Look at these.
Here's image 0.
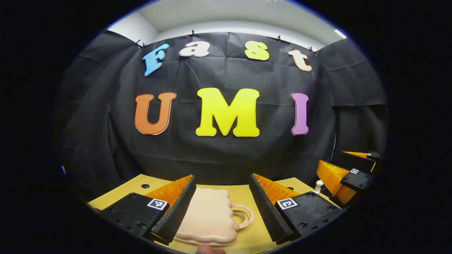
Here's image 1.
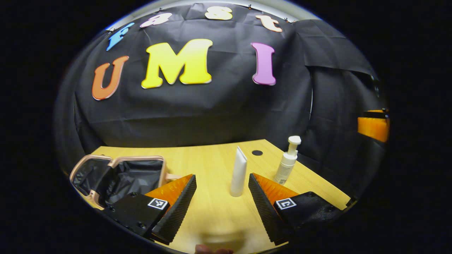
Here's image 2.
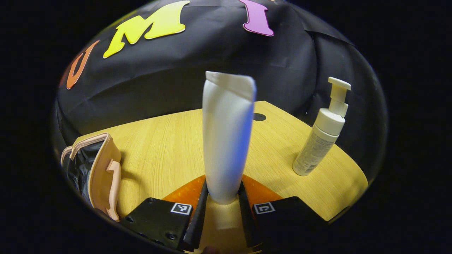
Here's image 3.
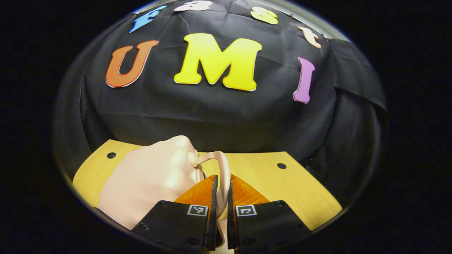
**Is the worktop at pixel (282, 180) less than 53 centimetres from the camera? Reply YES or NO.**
YES.

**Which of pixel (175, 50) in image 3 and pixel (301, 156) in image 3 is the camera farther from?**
pixel (301, 156) in image 3

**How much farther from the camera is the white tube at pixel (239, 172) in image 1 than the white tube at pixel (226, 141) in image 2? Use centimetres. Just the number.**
16.3

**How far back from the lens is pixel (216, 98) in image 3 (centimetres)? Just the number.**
40.1

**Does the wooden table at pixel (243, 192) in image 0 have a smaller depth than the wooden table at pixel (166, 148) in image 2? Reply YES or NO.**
NO.

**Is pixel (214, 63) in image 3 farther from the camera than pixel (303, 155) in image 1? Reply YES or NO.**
NO.

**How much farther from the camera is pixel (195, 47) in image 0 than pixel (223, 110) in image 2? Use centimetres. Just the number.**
47.5

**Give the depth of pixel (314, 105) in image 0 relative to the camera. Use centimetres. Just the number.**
54.9

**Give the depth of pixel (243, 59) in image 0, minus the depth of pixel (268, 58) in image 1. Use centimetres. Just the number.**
8.4

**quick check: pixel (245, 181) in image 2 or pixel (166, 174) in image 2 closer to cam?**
pixel (245, 181) in image 2

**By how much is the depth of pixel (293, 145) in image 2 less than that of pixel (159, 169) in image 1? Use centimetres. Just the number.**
8.8

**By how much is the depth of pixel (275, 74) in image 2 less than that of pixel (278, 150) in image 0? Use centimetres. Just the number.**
15.8

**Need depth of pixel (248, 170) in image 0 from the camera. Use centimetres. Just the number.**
52.7

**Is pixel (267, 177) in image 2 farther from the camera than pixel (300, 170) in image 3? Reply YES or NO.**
NO.

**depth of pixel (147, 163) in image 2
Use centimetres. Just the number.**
18.0

